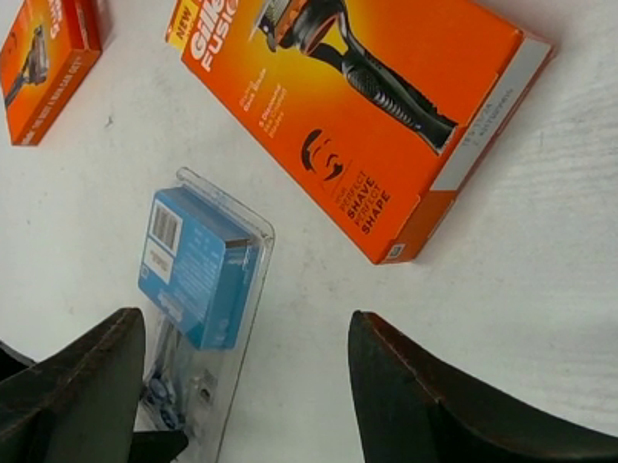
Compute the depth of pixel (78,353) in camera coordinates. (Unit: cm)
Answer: 10 centimetres
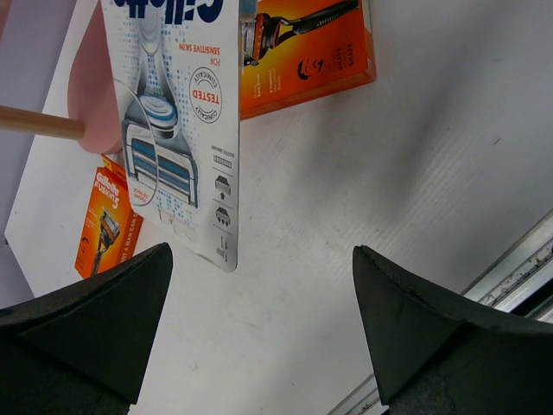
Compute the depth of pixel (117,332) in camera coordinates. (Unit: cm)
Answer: 10 centimetres
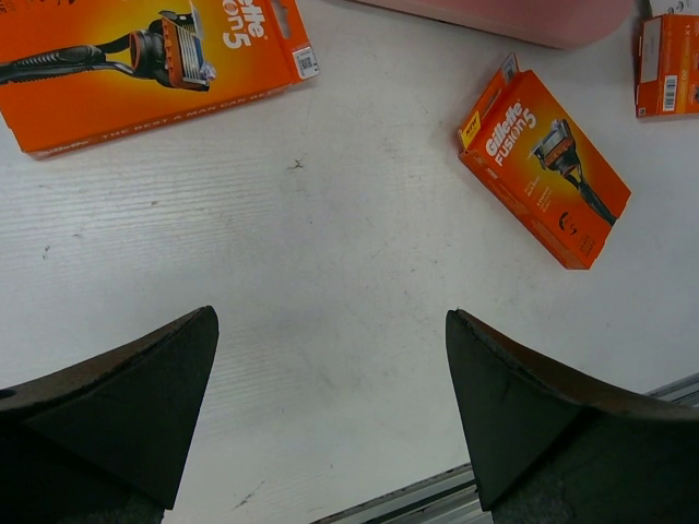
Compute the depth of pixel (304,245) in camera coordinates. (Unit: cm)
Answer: 34 centimetres
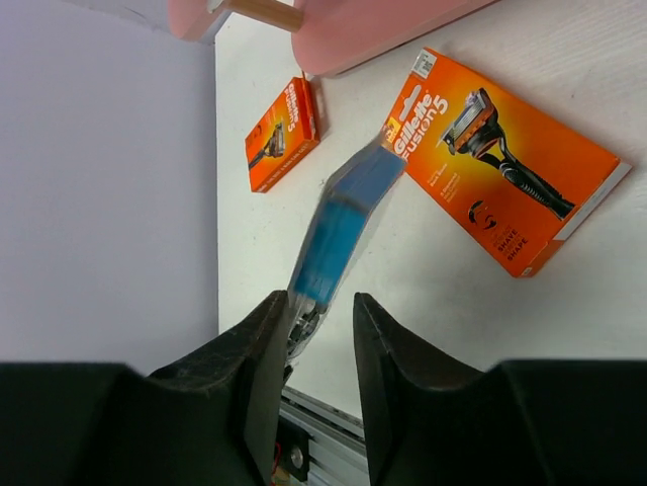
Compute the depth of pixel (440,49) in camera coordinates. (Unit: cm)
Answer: 37 centimetres
